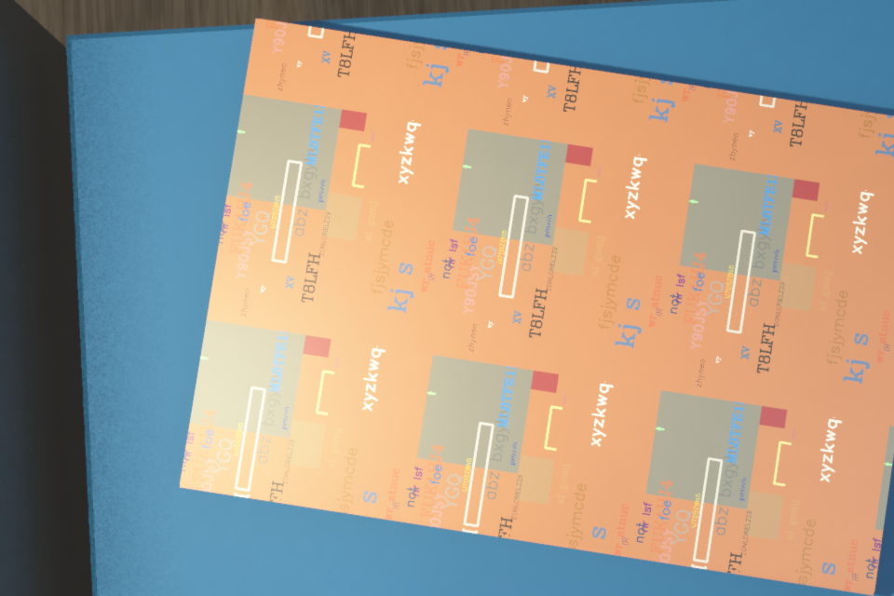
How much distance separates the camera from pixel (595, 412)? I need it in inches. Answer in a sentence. The range from the camera to pixel (595, 412) is 20.9 in.
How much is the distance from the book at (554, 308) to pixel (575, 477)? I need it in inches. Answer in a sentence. A straight line from the book at (554, 308) to pixel (575, 477) would be 2.1 in long.
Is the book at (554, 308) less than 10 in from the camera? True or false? False.
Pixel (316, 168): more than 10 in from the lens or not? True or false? True.
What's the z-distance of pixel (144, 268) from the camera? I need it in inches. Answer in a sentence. Seen from the camera, pixel (144, 268) lies at a depth of 21.5 in.
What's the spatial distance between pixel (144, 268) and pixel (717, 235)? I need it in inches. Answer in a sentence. distance from pixel (144, 268) to pixel (717, 235) is roughly 7.2 in
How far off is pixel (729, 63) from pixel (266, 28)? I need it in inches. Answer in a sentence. distance from pixel (266, 28) to pixel (729, 63) is roughly 5.9 in
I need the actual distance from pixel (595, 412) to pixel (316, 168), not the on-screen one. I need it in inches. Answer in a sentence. The direct distance between pixel (595, 412) and pixel (316, 168) works out to 4.6 in.
